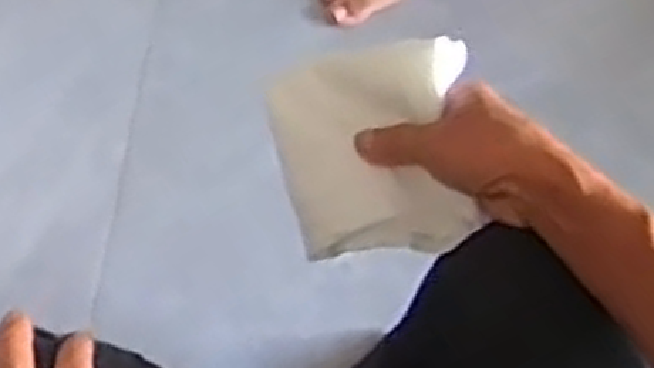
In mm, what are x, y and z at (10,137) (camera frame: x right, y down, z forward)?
(-306, -45, 1076)

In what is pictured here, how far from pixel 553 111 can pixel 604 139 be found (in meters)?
0.064

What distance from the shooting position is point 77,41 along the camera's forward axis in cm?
111.1

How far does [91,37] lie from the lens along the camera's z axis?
1112 millimetres

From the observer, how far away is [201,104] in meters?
1.124

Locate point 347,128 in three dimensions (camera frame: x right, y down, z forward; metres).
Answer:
(0.012, -0.034, 0.713)

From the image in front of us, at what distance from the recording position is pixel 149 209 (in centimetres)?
109.5

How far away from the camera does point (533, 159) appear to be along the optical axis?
616mm

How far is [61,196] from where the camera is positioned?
3.532ft

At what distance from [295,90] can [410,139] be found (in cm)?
8.6

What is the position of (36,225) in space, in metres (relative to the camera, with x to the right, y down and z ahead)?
(-0.278, 0.040, 1.071)

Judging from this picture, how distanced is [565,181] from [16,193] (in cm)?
62.6

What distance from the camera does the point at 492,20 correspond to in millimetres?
1205

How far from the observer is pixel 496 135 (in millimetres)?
634

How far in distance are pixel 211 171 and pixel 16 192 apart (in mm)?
191

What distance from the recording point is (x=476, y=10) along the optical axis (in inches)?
47.22

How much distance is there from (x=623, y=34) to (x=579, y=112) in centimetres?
10.0

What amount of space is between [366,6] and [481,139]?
0.578 m
